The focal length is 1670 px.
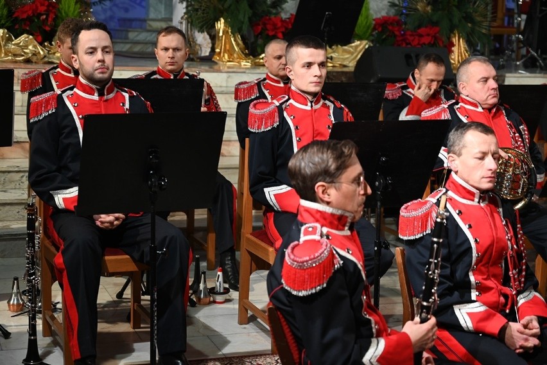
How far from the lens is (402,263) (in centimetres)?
593

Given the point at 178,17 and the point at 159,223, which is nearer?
the point at 159,223

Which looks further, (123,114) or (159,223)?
(159,223)

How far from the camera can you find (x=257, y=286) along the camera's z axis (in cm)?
981

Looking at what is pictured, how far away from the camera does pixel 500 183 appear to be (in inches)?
314

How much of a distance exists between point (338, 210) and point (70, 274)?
2620mm

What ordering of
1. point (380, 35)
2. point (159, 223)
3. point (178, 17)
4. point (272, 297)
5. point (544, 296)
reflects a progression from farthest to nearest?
1. point (178, 17)
2. point (380, 35)
3. point (544, 296)
4. point (159, 223)
5. point (272, 297)

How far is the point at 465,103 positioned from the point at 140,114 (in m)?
3.27

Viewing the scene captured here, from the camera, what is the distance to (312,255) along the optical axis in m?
4.36

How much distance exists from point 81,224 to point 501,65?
12305 mm

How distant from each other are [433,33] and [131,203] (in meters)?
9.72

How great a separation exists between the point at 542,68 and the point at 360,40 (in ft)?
10.9

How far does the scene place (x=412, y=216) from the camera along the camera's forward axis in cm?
603

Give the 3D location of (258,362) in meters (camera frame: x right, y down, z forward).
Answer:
(-0.07, 0.81, 7.52)

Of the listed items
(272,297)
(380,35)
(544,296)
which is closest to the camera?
(272,297)

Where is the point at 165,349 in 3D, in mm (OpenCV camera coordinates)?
(-463, 713, 7133)

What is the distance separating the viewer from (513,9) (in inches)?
948

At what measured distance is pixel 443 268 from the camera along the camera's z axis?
5.87m

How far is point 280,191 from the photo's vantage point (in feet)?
26.1

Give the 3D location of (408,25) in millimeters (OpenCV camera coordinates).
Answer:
(1355, -1574, 16703)

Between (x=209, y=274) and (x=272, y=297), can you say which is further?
(x=209, y=274)

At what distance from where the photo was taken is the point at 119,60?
1822cm

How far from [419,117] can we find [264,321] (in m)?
3.03
